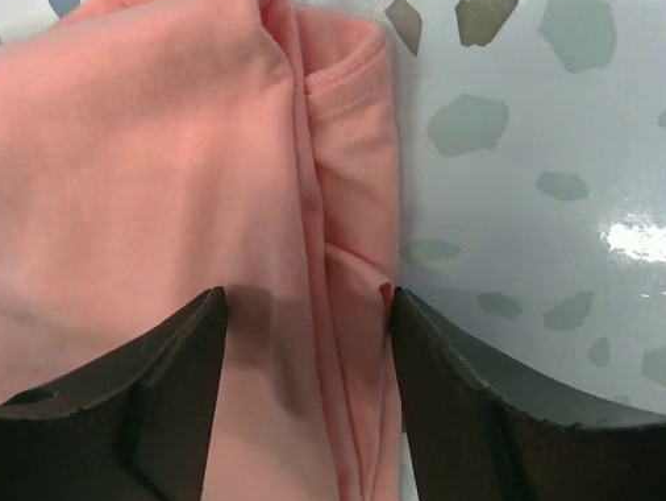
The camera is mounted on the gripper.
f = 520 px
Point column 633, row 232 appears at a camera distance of 5 inches.
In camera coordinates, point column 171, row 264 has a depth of 6 inches.
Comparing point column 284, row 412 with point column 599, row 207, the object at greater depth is point column 284, row 412.
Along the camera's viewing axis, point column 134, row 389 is 3 inches out.
